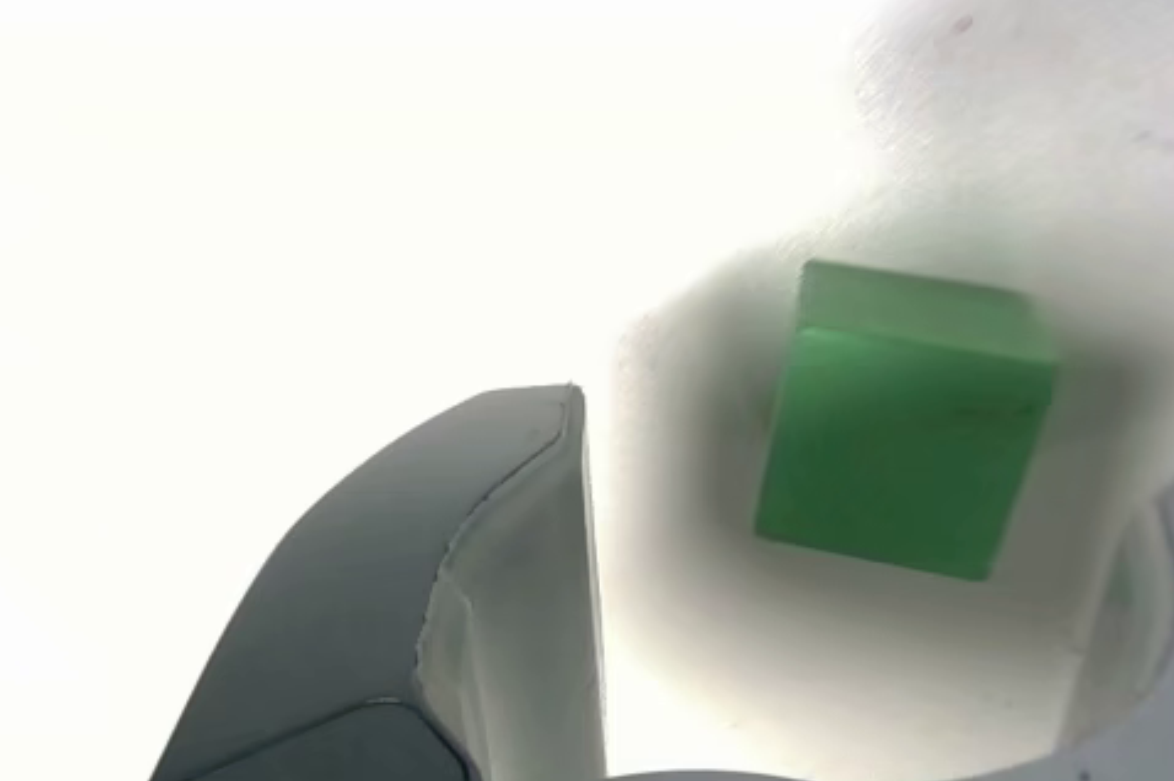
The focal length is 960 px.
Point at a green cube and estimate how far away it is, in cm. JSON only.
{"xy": [919, 379], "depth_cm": 14.8}
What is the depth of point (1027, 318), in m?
0.161
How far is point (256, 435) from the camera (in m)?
0.232
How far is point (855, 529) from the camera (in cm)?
16.2
